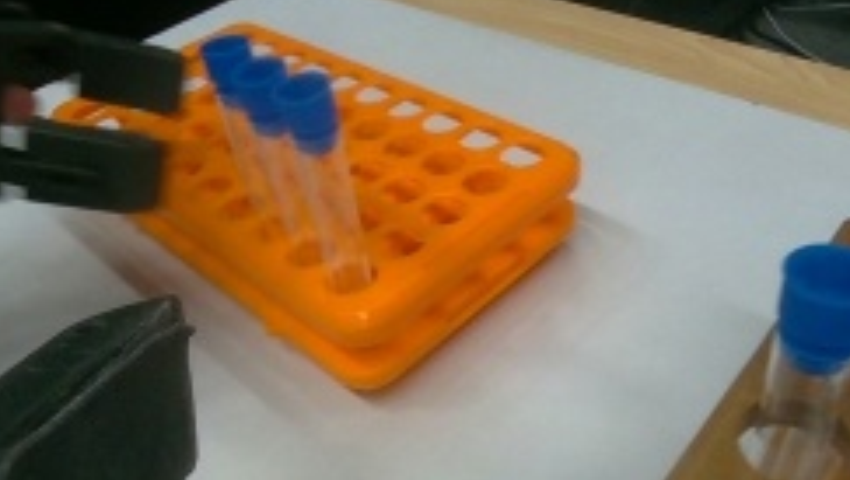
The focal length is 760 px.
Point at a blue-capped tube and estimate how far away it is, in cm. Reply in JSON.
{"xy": [302, 96], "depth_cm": 20.5}
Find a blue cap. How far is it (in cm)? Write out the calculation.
Location: (834, 289)
Opposite edges: (824, 374), (838, 245)
Span in the image = sqrt((838 - 824)**2 + (374 - 245)**2) = 130 px
True span ~ 2.2 cm
Distance from the camera = focal length * true span / span in the image = 760 * 2.2 / 130 = 12.9 cm
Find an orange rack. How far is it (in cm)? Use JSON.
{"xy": [463, 176], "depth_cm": 29.3}
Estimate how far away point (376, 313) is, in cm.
24.7
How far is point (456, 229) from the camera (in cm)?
27.0
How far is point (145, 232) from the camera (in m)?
0.361
